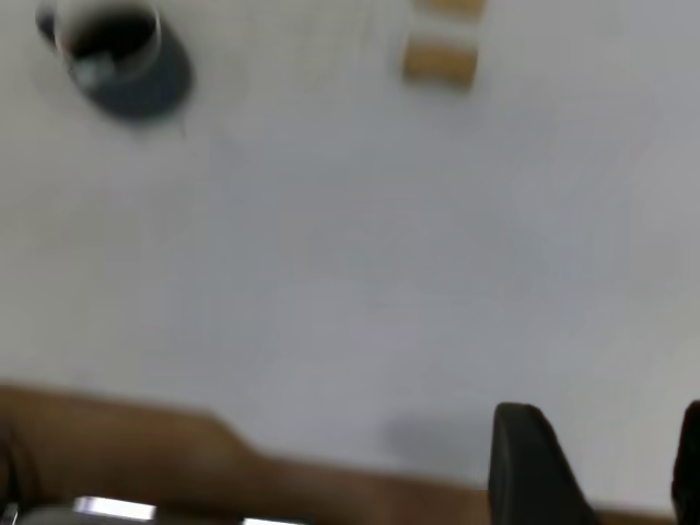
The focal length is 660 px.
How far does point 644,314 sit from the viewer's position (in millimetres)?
544

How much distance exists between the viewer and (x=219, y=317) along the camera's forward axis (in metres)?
0.539

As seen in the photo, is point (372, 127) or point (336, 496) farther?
point (372, 127)

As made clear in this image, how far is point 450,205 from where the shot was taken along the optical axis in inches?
22.15

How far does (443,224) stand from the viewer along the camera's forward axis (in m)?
0.559

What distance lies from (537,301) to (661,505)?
180 mm

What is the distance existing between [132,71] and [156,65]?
0.021 metres

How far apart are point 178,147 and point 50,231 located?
12.5cm

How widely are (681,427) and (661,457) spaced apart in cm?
2.9

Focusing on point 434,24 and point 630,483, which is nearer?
point 630,483

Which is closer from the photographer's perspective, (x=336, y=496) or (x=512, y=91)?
(x=336, y=496)

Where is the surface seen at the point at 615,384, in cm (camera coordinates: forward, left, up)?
(53.3, -21.4, -9.2)

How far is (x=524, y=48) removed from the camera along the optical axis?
0.595 m

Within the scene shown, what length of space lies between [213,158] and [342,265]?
5.69 inches

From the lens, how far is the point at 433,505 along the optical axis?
512mm

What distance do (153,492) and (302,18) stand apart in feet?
1.375

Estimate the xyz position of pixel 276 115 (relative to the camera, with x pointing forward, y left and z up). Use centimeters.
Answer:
(57.8, 6.0, 13.3)

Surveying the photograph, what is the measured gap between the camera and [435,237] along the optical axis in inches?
21.89

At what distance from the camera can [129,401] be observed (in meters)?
0.525

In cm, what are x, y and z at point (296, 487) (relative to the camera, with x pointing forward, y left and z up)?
(51.3, 3.7, -16.8)

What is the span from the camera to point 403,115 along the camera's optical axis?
58.0 centimetres
